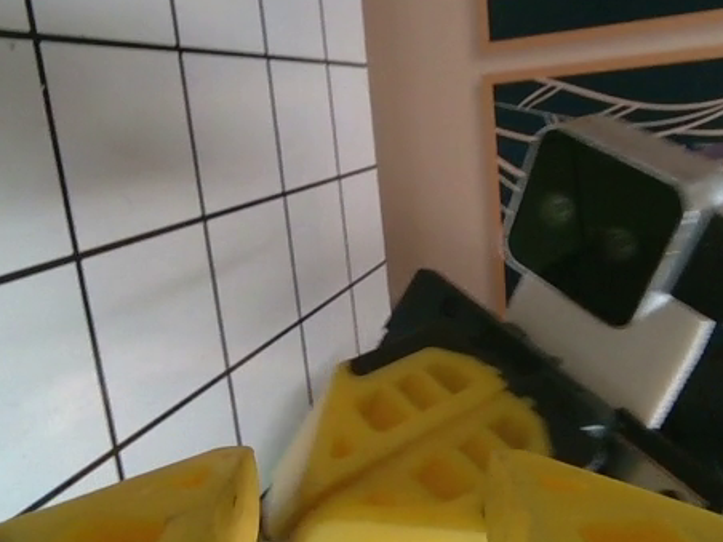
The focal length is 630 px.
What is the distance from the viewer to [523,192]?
163mm

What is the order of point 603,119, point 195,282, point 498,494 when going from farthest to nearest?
point 195,282, point 603,119, point 498,494

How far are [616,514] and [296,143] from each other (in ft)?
1.466

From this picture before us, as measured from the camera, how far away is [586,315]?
177 millimetres

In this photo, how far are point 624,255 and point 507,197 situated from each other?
52.8 cm

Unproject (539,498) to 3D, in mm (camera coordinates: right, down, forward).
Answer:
(21, 27, 75)

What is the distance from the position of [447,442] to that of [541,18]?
580mm

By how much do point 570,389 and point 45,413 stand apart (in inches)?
9.05

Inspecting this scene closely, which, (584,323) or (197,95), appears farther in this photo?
(197,95)

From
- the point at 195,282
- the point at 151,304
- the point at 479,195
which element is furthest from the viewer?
the point at 479,195

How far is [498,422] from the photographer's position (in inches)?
5.64

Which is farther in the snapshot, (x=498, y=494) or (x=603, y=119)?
(x=603, y=119)

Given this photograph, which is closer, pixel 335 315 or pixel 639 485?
pixel 639 485

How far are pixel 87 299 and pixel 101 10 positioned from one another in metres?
0.143

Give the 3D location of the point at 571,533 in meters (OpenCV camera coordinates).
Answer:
(0.022, 0.028, 0.068)

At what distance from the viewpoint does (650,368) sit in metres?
0.168

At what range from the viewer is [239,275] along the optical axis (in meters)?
0.421

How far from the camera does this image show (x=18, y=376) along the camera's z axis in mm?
268

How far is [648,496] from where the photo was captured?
0.076 meters

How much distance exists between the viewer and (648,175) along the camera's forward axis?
0.141 m

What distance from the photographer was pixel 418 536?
116 mm

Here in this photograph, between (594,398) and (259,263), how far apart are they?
31.3 centimetres

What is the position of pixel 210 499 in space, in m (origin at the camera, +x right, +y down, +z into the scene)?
(-0.018, 0.027, 0.074)
